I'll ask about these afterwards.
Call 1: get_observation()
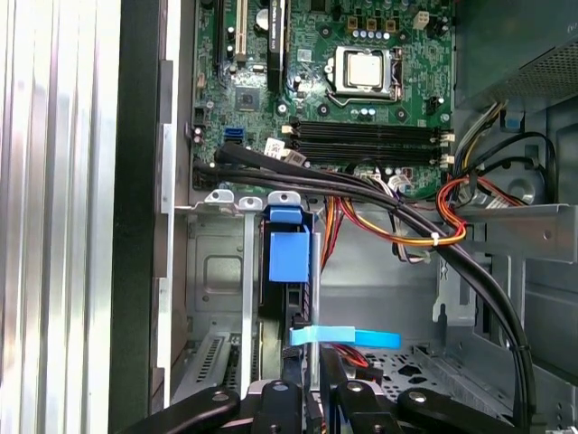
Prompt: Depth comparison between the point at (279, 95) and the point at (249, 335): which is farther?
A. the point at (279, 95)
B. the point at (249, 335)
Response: A

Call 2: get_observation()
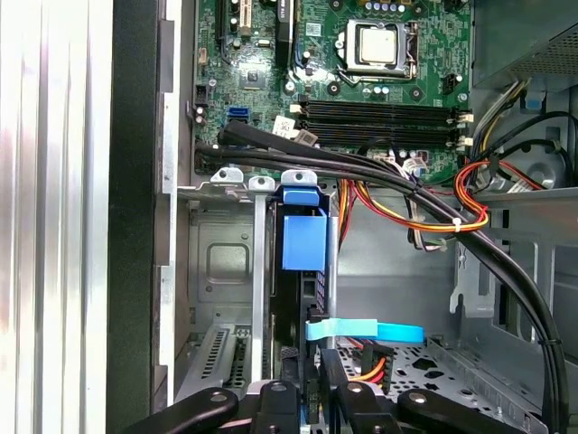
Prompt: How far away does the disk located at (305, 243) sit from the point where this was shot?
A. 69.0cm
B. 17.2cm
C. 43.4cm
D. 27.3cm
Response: B

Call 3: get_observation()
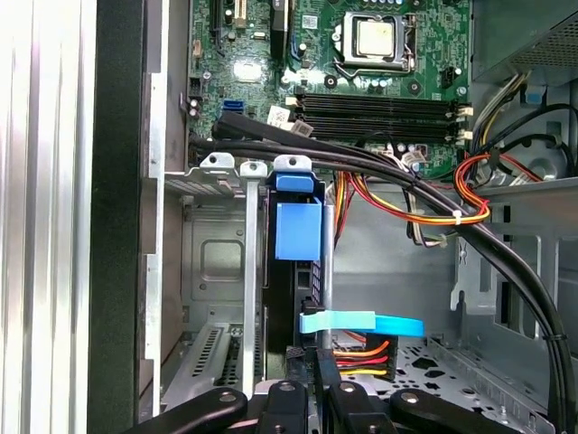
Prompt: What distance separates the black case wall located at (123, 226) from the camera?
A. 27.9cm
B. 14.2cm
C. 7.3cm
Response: B

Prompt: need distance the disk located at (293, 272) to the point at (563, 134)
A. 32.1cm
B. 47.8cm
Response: A

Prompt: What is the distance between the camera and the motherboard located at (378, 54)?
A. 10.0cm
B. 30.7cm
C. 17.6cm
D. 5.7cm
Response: B

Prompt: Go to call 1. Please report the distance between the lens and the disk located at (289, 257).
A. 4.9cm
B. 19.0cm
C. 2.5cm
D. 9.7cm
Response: B

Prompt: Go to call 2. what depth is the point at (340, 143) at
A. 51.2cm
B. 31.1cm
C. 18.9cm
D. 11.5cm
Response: B

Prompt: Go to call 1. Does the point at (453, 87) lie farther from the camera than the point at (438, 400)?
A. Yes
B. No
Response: A

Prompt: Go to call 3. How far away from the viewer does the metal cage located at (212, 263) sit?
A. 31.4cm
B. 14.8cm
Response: A

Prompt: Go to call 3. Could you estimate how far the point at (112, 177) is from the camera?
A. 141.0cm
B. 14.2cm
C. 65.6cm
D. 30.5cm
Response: B

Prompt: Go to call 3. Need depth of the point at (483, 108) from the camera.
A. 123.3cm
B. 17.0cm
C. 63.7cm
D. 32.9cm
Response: D

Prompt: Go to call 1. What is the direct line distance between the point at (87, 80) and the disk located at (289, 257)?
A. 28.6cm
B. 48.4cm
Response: A

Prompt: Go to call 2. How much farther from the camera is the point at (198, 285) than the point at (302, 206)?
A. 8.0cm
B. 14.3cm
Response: B

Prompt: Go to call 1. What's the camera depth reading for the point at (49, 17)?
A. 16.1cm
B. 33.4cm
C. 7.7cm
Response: B

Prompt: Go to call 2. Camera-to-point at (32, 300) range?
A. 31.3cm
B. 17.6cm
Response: A

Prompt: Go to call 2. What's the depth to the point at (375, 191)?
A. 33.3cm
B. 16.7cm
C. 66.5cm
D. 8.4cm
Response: A

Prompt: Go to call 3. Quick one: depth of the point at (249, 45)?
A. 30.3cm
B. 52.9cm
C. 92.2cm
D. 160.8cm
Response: A

